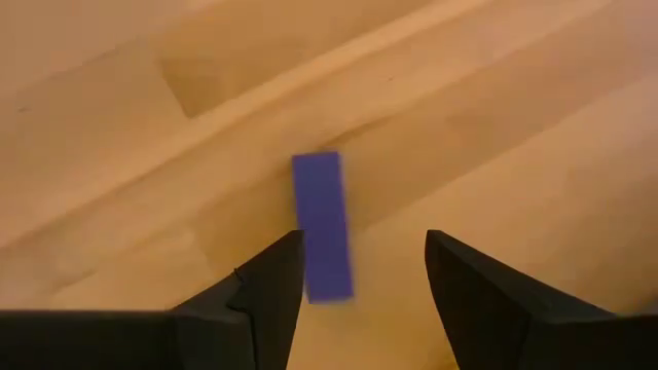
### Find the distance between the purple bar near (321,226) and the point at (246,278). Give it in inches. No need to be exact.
4

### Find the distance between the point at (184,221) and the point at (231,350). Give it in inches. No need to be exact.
6

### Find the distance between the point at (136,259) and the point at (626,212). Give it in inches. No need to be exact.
12

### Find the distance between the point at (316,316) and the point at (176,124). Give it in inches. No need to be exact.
5

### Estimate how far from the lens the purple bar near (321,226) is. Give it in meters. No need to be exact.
0.18

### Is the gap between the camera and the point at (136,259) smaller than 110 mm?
no

